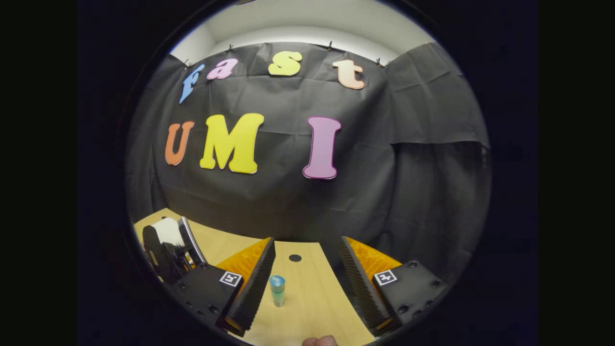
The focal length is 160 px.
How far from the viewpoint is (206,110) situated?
2.099 ft

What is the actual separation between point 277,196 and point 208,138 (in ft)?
1.633

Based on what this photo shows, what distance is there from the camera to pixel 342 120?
2.356 feet

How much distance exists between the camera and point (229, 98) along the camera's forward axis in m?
0.637

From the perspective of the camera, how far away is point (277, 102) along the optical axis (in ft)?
2.192

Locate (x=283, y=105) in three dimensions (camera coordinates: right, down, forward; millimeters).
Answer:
(-110, -454, 675)

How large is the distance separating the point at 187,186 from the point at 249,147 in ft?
1.379

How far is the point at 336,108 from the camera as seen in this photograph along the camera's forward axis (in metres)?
0.702

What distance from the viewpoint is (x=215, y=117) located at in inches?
25.49

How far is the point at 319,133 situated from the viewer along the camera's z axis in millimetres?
716

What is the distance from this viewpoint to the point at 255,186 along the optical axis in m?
0.725

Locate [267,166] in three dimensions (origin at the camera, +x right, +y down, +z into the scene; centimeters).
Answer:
(-18.0, -11.4, 72.2)

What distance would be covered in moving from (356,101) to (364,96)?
7.7 cm

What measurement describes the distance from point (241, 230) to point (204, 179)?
0.366 metres
